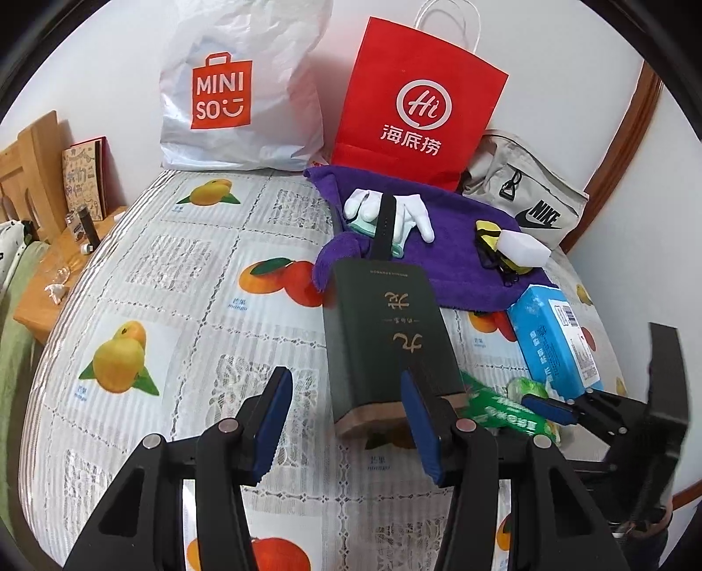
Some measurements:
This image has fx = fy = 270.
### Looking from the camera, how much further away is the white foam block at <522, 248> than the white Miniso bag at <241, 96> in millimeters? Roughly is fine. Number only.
61

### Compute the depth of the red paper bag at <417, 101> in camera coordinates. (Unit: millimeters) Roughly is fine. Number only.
301

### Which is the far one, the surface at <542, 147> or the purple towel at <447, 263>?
surface at <542, 147>

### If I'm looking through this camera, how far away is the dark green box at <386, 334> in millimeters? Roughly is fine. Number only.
165

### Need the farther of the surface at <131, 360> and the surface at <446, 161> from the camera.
surface at <446, 161>

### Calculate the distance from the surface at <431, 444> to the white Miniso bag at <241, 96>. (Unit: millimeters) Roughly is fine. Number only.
359

